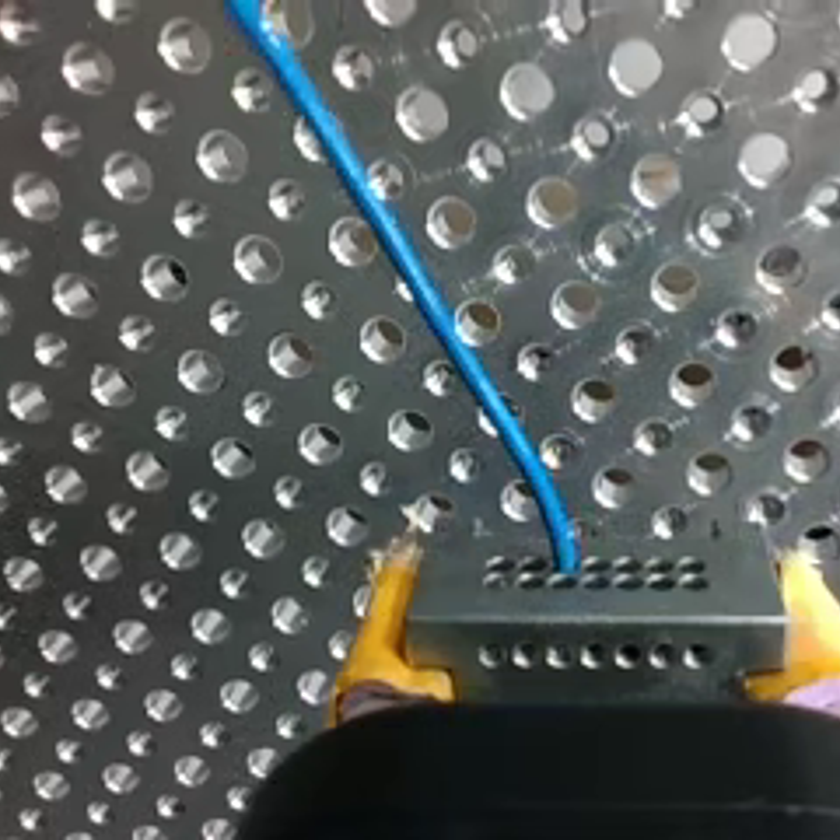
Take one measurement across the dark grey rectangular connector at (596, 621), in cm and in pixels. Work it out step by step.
Actual size: about 4.1 cm
Endpoints: (411, 621), (785, 621)
Size in the image = 785 - 411 = 374 px
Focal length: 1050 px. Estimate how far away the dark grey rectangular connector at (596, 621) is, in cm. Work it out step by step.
Distance = focal length * actual size / size in the image = 1050 * 4.1 / 374 = 11.5 cm
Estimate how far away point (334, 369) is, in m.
0.217
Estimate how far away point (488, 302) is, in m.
0.208
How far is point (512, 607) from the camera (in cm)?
11.7
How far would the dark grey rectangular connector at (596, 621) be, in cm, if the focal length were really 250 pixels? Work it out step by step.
Distance = focal length * actual size / size in the image = 250 * 4.1 / 374 = 2.7 cm
